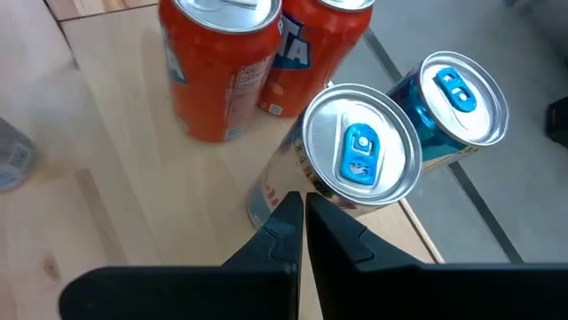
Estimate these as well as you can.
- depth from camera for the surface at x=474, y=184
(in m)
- It's roughly 1.445m from the lens.
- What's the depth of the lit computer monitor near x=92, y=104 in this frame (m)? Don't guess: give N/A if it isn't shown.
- N/A
